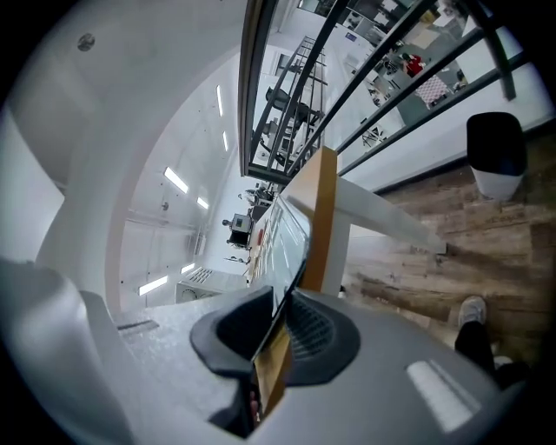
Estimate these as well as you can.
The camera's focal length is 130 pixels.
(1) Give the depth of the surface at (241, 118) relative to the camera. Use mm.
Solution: 559 millimeters
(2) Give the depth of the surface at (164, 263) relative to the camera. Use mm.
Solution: 3346 millimeters
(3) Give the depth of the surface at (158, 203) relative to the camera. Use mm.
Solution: 2800 millimeters
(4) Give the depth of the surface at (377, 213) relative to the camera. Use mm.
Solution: 171 millimeters
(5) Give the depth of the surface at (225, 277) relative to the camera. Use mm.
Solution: 555 millimeters
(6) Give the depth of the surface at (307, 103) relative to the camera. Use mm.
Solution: 1599 millimeters
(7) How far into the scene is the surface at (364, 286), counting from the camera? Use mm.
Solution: 721 millimeters
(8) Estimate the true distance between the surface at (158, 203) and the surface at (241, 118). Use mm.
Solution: 3778 millimeters
